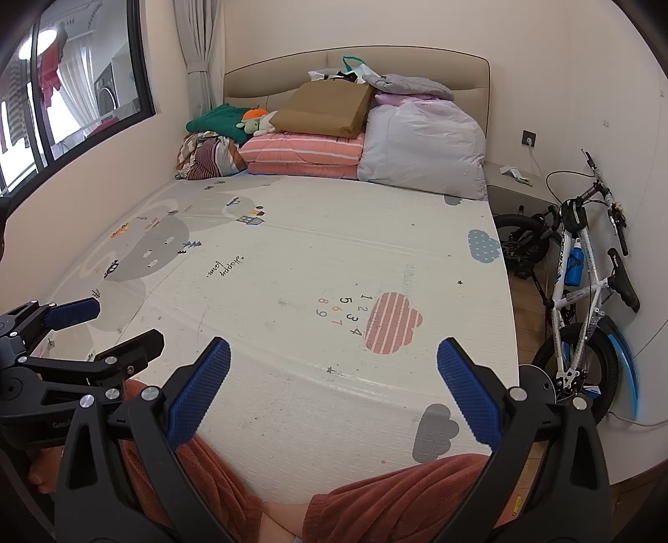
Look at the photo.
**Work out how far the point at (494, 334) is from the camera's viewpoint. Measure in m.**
I'd say 0.454m.

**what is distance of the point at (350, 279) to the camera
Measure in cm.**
Its depth is about 61.1cm.

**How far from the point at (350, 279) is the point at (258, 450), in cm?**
It's about 42.2cm.

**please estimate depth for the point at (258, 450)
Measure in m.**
0.338m or so.

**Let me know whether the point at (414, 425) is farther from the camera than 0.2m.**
yes

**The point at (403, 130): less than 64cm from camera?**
no

